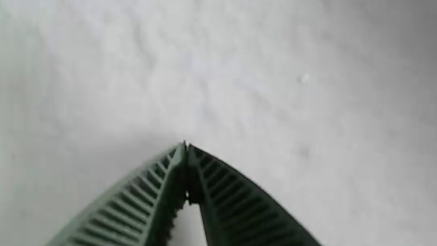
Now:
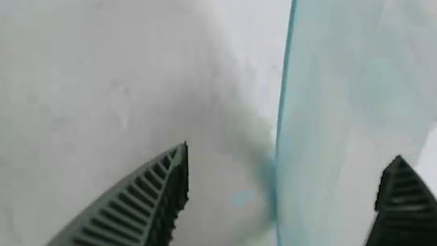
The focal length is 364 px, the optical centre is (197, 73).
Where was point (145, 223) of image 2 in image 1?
on the gripper
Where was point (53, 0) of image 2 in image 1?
out of view
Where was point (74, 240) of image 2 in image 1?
on the gripper
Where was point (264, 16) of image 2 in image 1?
out of view
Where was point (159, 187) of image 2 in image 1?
on the gripper
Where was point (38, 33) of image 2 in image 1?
out of view
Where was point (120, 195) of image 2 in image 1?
on the gripper
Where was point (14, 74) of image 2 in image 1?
out of view
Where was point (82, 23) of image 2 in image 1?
out of view
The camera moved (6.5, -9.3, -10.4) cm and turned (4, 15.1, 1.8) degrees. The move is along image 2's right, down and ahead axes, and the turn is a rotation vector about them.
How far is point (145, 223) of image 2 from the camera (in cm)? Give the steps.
Same point in image 1: it moves with the camera, so can't triangulate
Depth by eye ≈ 9.1 cm
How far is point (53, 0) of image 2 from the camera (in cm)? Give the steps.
Same point in image 1: out of view, so can't triangulate
Depth by eye ≈ 25.2 cm
